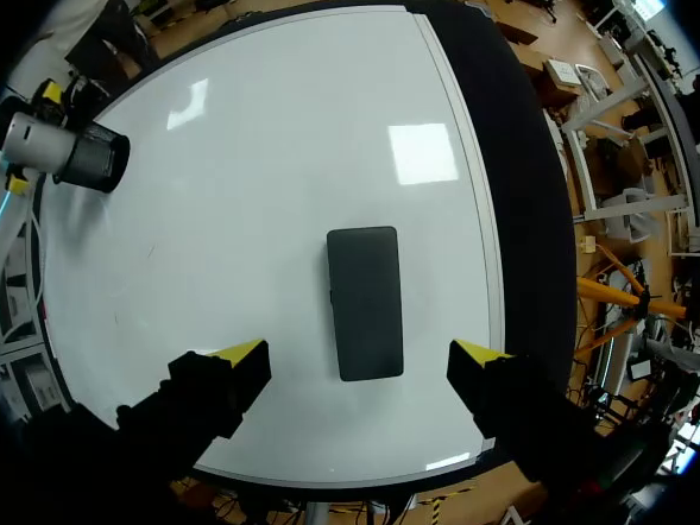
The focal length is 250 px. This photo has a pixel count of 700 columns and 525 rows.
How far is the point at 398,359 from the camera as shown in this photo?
0.537ft

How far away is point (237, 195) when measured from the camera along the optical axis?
7.99 inches

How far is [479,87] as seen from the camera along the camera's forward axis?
19.3 cm

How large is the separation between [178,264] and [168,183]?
0.088 metres

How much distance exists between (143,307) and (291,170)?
230 millimetres

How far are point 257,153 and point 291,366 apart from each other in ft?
0.639

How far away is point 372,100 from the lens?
19.7cm

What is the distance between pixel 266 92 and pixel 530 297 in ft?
1.100

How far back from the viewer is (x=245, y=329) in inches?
8.19

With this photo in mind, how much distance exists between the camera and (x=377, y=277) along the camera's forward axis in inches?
6.46

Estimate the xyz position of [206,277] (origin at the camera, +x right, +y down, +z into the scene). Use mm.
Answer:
(-135, 15, 207)

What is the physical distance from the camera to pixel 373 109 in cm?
19.7

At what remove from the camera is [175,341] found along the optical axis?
0.695 ft

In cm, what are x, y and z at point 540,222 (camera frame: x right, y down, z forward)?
(19.3, -3.9, 19.8)

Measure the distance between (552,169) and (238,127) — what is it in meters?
0.334

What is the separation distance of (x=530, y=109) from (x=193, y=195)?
1.248 ft

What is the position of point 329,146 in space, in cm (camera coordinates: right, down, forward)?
(-1.8, -10.0, 19.9)

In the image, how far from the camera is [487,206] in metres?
0.198
